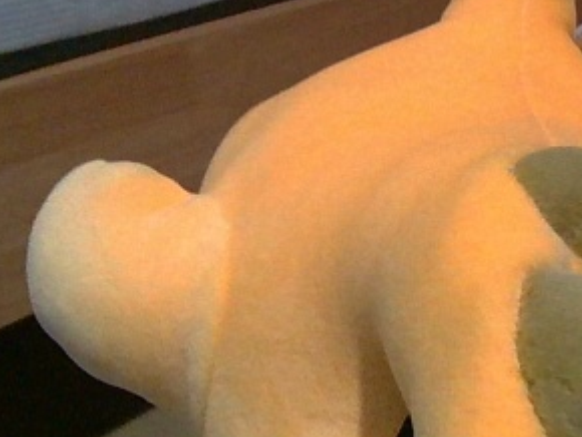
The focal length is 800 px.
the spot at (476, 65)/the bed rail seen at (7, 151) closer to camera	The spot at (476, 65).
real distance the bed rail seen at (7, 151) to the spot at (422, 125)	444 mm.
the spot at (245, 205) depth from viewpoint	154 mm.
